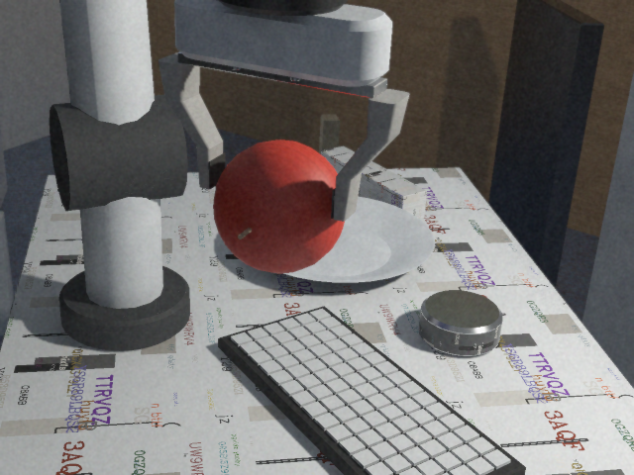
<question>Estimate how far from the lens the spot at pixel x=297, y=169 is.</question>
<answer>Around 47.3 cm</answer>
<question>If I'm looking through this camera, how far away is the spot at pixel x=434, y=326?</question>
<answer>Around 91.8 cm</answer>
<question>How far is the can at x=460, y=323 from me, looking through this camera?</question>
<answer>Around 91.5 cm</answer>
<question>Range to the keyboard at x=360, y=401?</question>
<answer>Around 82.0 cm</answer>
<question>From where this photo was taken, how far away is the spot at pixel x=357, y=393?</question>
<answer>Around 83.5 cm</answer>
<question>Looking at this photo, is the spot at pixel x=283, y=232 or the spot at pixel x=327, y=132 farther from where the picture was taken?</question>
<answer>The spot at pixel x=327, y=132</answer>
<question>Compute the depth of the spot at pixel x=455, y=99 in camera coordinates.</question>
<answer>Around 350.9 cm</answer>
